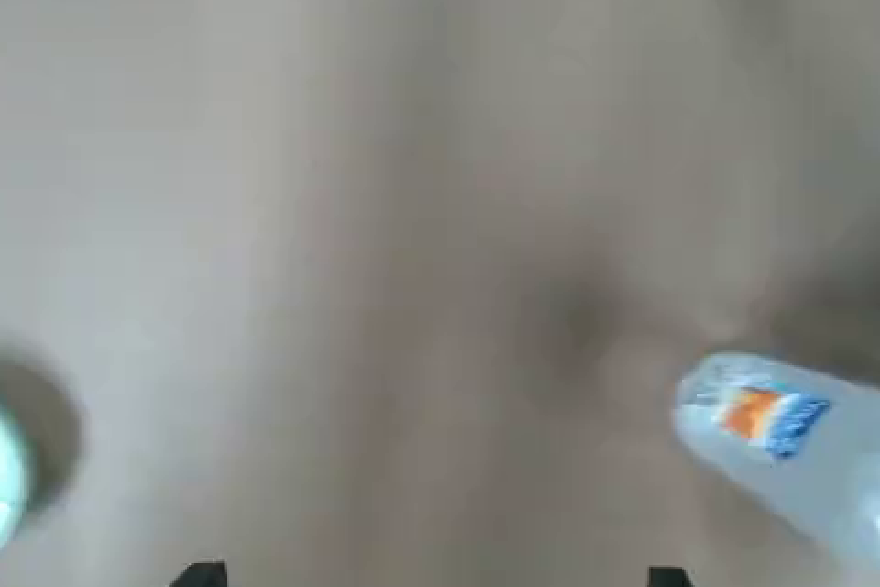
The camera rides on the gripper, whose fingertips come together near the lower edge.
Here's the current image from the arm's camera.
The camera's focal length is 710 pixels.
> Tell me the sideways distance I'd have to cover to line up with the bottle near (866, 468).
7.5 inches right
> If we only count the gripper's forward direction, how far is the bottle near (866, 468) from the fingertips?
7.2 inches
